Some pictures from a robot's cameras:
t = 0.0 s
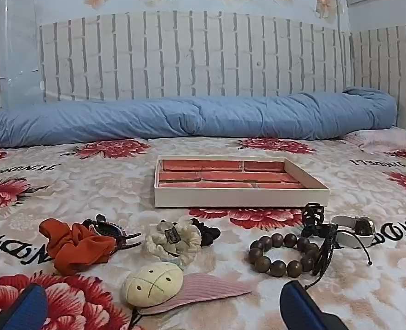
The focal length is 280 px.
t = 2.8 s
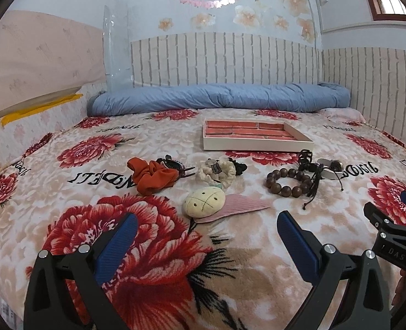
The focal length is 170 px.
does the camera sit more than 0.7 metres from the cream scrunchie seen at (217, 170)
No.

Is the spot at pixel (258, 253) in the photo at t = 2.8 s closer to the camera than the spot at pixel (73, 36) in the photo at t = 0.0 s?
Yes.

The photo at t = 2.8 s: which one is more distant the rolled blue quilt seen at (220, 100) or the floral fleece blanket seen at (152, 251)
The rolled blue quilt.

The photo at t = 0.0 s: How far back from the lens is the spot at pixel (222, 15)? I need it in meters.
Around 1.42 metres.

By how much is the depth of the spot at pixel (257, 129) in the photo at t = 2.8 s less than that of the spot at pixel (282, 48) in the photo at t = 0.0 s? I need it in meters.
0.88 metres.

